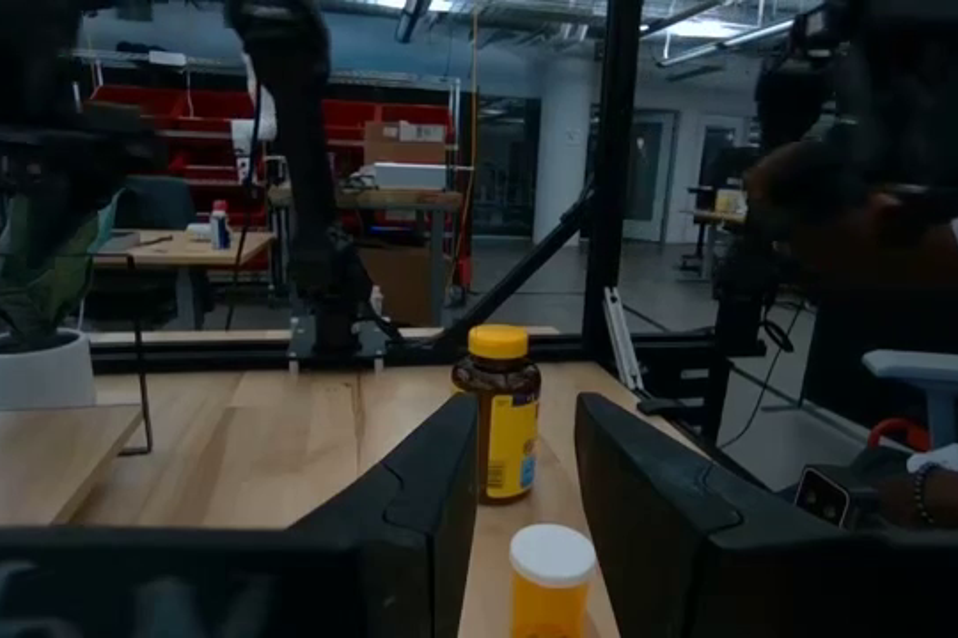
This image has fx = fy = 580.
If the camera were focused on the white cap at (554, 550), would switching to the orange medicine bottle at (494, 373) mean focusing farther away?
Yes.
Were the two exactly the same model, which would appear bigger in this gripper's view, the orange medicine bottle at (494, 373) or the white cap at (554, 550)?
The white cap.
